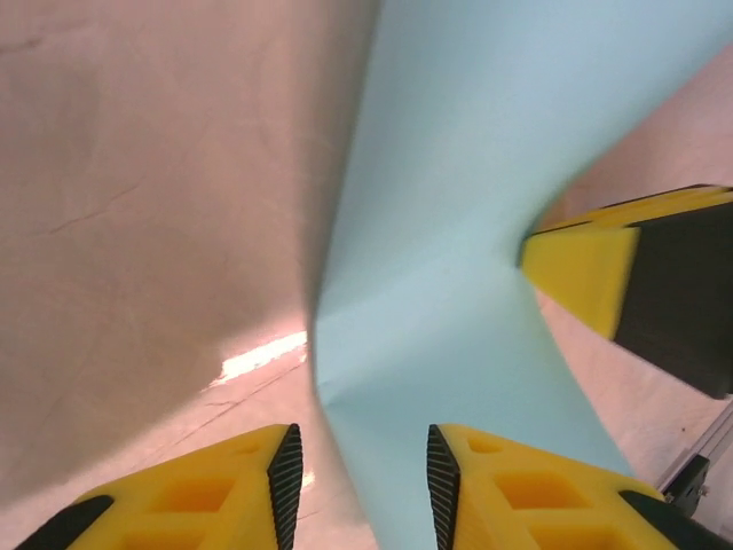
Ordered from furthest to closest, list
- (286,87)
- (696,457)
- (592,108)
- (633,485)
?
(696,457) > (592,108) > (286,87) > (633,485)

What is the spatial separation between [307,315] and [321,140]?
43 millimetres

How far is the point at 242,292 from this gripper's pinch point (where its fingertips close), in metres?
0.042

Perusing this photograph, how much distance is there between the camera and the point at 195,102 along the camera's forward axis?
0.084m

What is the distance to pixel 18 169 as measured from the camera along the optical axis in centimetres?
7.2

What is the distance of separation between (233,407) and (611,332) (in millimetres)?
109

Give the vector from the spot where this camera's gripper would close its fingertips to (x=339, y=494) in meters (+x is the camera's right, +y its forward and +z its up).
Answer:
(-0.007, 0.046, -0.032)

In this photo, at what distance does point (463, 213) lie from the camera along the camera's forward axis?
0.451ft

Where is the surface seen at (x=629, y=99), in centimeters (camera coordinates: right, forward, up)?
(10.8, 17.9, 7.1)

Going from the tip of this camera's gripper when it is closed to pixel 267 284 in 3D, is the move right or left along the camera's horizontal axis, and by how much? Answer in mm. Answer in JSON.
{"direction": "left", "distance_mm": 22}

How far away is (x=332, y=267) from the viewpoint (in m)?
0.114

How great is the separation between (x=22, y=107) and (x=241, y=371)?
0.216 ft

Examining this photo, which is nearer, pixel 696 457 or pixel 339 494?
pixel 339 494

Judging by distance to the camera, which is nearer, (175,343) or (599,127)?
(175,343)

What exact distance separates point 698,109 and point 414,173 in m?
0.192

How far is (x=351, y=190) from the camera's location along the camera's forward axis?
4.38 inches

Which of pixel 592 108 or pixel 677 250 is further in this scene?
pixel 592 108

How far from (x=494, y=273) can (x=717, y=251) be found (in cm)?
6.1

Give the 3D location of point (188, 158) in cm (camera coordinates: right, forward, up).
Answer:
(-3.3, 8.6, 2.3)

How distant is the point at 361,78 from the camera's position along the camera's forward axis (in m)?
0.105

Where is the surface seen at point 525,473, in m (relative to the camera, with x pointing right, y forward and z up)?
(0.026, 0.069, -0.031)

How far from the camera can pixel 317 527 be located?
0.448 feet

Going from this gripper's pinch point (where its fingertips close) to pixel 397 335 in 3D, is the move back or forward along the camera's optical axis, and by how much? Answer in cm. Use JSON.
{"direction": "forward", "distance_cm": 4.2}

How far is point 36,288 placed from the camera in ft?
0.253

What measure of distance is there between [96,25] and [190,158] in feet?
0.082

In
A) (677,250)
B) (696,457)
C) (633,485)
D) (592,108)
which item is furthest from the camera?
(696,457)

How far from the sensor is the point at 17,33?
0.221 feet
